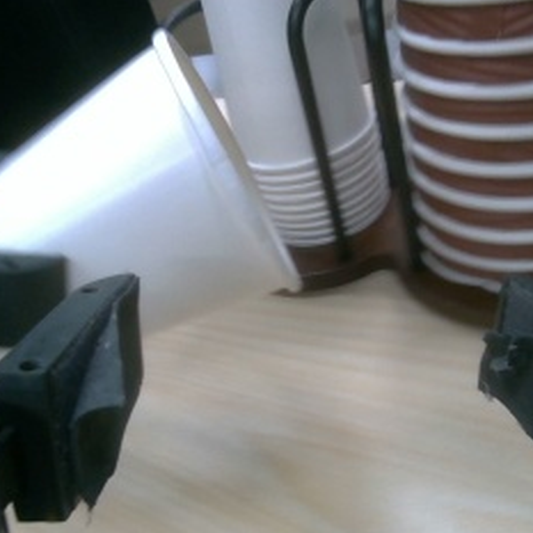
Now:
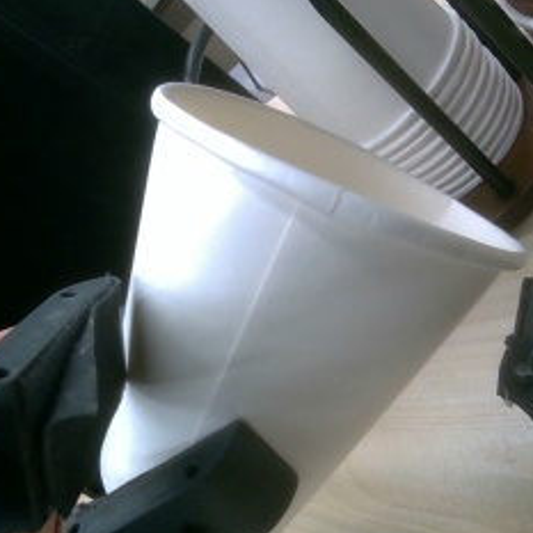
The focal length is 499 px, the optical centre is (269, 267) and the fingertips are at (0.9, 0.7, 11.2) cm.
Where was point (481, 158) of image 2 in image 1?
[339, 225]
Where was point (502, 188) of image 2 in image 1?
[341, 254]
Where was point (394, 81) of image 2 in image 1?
[312, 130]
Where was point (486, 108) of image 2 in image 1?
[361, 191]
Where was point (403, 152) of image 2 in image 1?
[286, 188]
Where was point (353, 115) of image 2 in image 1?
[269, 138]
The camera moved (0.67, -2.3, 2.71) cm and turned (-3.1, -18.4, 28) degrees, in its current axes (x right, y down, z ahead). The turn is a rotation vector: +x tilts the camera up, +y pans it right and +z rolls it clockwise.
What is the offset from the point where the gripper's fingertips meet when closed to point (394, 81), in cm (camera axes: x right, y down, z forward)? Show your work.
Match in image 1: (312, 130)
Lens distortion: small
Corrected for the turn = (312, 130) rotated by (3.1, 18.4, -28) degrees = (394, 47)
Parallax in y = 47 - 81 = -34 px
Pixels from centre = 47 - 267 = -220 px
Depth = (focal length * move down - pixels from centre * move ahead) / parallax = (499 * (-2.3) - (-220) * 2.71) / (-34) = (-1147.7 - (-596.2)) / (-34) = -551.5 / (-34) = 16.2 cm
Right of the camera = (x - centre x) * depth / focal length = (394 - 269) * 16.2 / 499 = 4.1 cm
Down from the camera = (y - centre y) * depth / focal length = (81 - 267) * 16.2 / 499 = -6.0 cm
Offset = (right, down, depth) - fingertips = (4.1, -6.0, 16.2) - (0.9, 0.7, 11.2) = (3.2, -6.7, 5.0) cm
Would the fingertips close on that exact spot? no
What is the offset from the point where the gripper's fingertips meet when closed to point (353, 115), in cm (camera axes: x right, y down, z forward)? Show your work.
Match in image 1: (269, 138)
Lens distortion: small
Corrected for the turn = (269, 138) rotated by (3.1, 18.4, -28) degrees = (357, 81)
Parallax in y = 81 - 115 = -34 px
Pixels from centre = 81 - 267 = -186 px
Depth = (focal length * move down - pixels from centre * move ahead) / parallax = (499 * (-2.3) - (-186) * 2.71) / (-34) = (-1147.7 - (-504.06)) / (-34) = -643.64 / (-34) = 18.9 cm
Right of the camera = (x - centre x) * depth / focal length = (353 - 269) * 18.9 / 499 = 3.2 cm
Down from the camera = (y - centre y) * depth / focal length = (115 - 267) * 18.9 / 499 = -5.8 cm
Offset = (right, down, depth) - fingertips = (3.2, -5.8, 18.9) - (0.9, 0.7, 11.2) = (2.3, -6.5, 7.7) cm
Would the fingertips close on that exact spot? no
